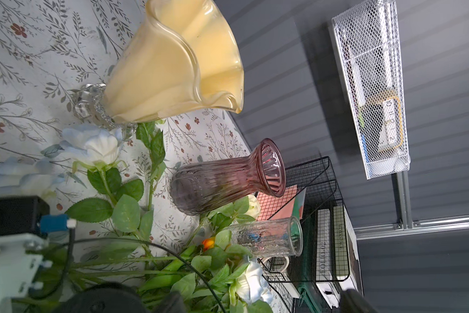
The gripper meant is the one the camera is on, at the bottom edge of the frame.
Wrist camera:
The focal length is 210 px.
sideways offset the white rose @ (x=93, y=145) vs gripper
Left: 21.2cm.
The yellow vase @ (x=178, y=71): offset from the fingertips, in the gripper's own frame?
Left: 8.3cm, then up: 8.5cm, then forward: 17.4cm.
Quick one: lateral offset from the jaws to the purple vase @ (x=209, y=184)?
Left: 9.2cm.
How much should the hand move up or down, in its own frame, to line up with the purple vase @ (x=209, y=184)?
Down: 9.0cm.
